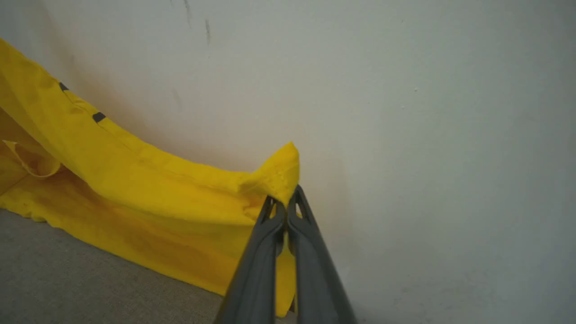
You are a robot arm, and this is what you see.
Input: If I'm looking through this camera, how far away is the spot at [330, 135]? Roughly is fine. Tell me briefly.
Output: Close to 6 inches.
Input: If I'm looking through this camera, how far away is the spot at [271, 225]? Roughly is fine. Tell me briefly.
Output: Close to 3 inches.
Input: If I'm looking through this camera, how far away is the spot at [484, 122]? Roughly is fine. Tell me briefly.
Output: Close to 5 inches.
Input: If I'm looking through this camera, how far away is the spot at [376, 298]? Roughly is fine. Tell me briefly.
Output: Close to 9 inches.
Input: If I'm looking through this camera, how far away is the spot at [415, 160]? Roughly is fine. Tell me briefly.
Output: Close to 6 inches.
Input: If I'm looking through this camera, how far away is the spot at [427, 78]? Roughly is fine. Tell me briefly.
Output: Close to 6 inches.
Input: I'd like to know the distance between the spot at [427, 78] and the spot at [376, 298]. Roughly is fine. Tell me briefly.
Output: Close to 9 inches.
